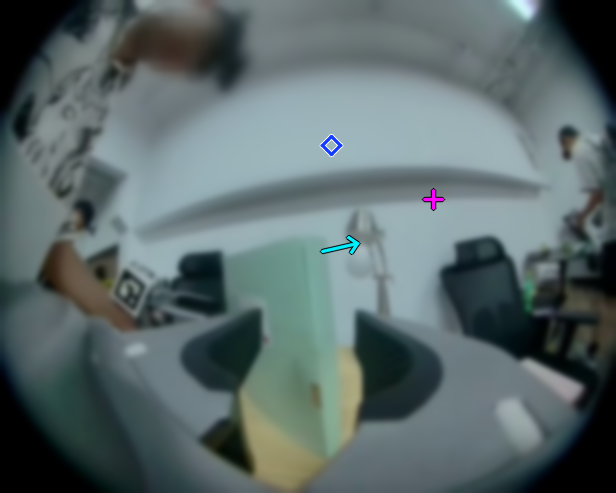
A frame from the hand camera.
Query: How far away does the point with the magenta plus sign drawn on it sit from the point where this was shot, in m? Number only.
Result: 0.772
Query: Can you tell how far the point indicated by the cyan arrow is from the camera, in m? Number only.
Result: 0.243
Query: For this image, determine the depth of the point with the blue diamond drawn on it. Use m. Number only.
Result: 0.749
